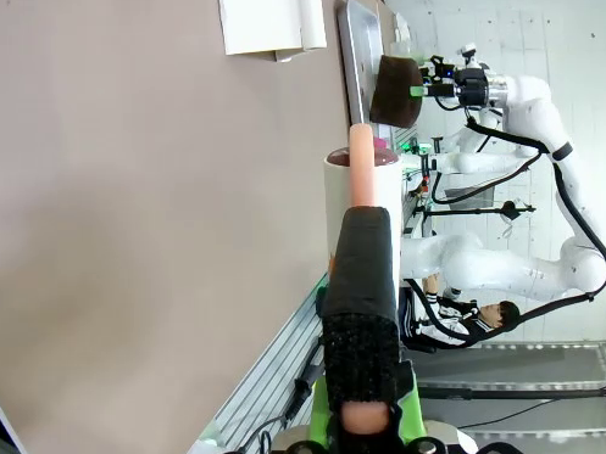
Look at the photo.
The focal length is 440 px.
What depth does the camera see the surface at column 192, row 56 at? (in inches) Digits only.
15.3
i need the depth for the surface at column 116, row 163
(in inches) Digits only.
12.0
Tell me the distance between the camera and the surface at column 251, row 45. (in inches) Digits only.
17.6
depth check: the surface at column 560, row 280 vs the surface at column 259, row 382, which is farther
surface at column 560, row 280
Is the surface at column 488, row 172 set back farther from the camera than the surface at column 433, row 269? True or false?
True.
